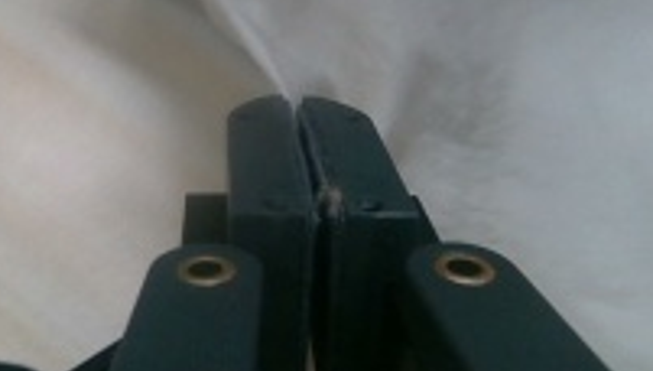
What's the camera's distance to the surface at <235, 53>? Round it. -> The surface at <235, 53> sits about 19 cm away.
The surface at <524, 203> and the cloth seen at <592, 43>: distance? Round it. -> The distance is about 5 cm.
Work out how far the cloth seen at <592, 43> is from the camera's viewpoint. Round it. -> Looks like 21 cm.
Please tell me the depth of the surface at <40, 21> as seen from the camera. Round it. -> 18 cm or so.
